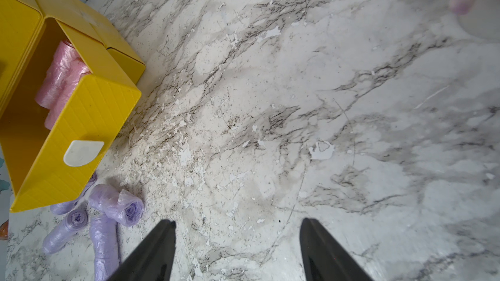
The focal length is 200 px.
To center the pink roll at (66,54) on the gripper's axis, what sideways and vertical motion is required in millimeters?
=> left by 238 millimetres, up by 39 millimetres
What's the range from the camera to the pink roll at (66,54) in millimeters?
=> ~281 millimetres
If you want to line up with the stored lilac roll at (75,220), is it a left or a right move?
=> left
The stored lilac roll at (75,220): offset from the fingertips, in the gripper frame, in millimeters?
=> left by 289 millimetres, down by 230 millimetres, forward by 183 millimetres
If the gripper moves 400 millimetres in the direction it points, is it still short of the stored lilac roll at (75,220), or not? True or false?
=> false
